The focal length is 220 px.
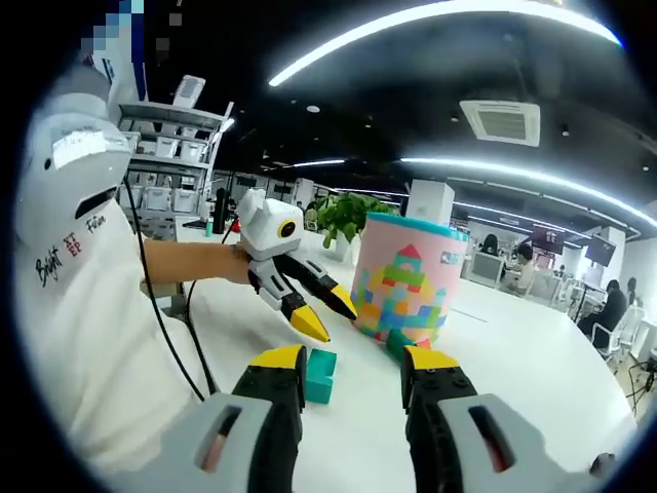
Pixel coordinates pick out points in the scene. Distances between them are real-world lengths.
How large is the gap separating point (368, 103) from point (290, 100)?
1281 mm

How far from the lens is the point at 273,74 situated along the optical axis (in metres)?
2.016

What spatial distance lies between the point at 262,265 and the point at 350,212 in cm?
57.6

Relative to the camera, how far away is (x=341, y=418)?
162 millimetres

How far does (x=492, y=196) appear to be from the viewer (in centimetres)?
458.6

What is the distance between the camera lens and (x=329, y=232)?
3.068 ft

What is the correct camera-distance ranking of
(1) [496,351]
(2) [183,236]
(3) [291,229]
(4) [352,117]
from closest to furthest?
1. (3) [291,229]
2. (1) [496,351]
3. (2) [183,236]
4. (4) [352,117]

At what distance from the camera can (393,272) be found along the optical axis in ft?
1.054

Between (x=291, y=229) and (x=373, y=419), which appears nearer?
(x=373, y=419)

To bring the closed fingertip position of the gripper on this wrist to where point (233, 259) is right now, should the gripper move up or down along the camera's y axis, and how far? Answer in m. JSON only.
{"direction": "up", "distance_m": 0.042}

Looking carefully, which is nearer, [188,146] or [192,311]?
[192,311]

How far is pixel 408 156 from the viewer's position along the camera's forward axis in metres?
4.185

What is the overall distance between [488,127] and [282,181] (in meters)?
4.991

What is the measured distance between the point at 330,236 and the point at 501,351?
766 mm

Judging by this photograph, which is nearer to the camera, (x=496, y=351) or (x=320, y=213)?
(x=496, y=351)

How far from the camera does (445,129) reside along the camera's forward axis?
264.8 centimetres

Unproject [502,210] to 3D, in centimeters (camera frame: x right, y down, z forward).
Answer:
(412.5, -104.4, 445.8)

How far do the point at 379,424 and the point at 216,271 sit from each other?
11.63 inches

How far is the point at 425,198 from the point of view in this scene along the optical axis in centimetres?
489.8

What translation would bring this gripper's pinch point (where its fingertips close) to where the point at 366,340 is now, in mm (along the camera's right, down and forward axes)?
(25, 93, 203)

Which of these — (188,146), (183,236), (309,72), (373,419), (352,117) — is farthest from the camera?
(352,117)

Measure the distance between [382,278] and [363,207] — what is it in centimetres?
51.2

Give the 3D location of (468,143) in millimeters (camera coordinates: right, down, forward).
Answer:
(2004, -1726, 2750)

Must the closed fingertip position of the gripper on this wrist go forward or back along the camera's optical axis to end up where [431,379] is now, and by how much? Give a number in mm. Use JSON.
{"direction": "back", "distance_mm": 55}

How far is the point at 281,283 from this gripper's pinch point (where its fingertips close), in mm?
151

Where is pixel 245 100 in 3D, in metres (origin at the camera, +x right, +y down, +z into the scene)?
(-1.723, -2.613, 2.784)

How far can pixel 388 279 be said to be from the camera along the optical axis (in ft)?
1.069
